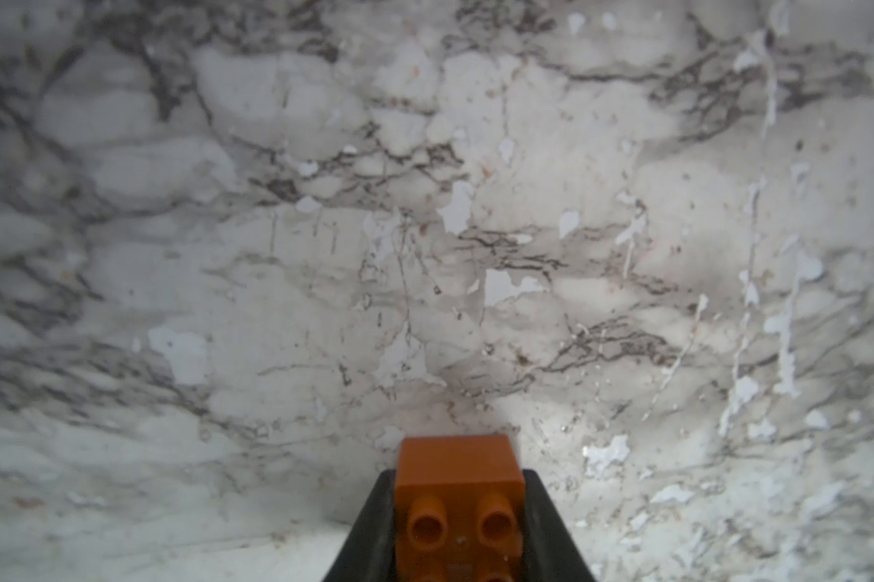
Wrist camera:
Tell the distance of the fingers tips to the orange brick at [459, 482]. No need to be exact.

The orange brick at [459, 482] is 0.02 meters away.

